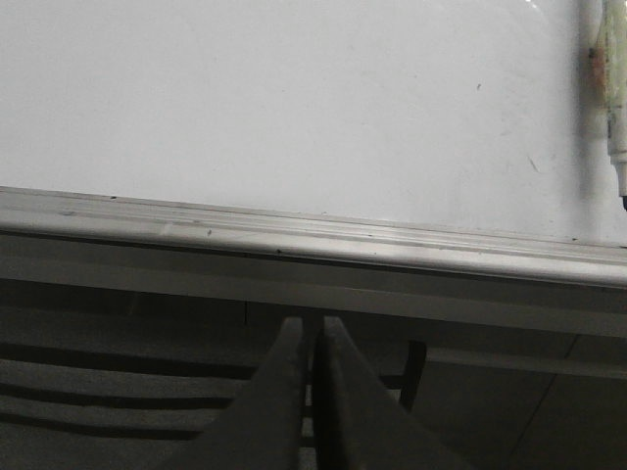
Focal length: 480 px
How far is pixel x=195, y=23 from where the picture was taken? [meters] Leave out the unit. 0.226
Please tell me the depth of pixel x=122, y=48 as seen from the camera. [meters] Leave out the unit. 0.227
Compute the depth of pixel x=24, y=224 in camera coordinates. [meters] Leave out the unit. 0.220
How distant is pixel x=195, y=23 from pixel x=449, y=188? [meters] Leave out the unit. 0.140
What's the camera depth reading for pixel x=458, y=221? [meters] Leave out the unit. 0.221
